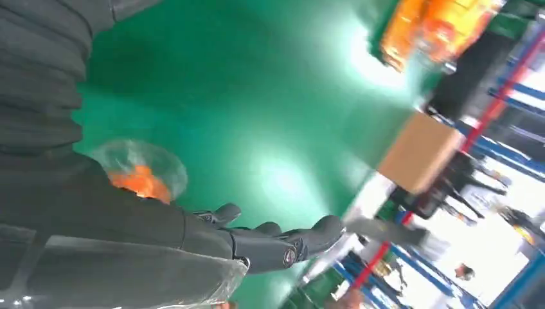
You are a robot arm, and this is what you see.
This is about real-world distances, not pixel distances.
[INFO] the spot at <155, 158> to the spot at <172, 32> straight line: 10 centimeters
[INFO] the spot at <102, 44> distance from lens: 15 centimeters
[INFO] sensor-to-spot at <202, 22> distance: 19 centimeters
[INFO] true distance the spot at <102, 44> to the spot at <496, 180>: 359 centimeters
[INFO] measured distance the spot at <202, 22> to the spot at <151, 60>: 4 centimeters
[INFO] the spot at <155, 158> distance from viewpoint: 22 centimeters
[INFO] larger camera distance the spot at <172, 32> or the spot at <186, 163>: the spot at <186, 163>
[INFO] camera proximity the spot at <151, 60> vs the spot at <496, 180>: the spot at <151, 60>
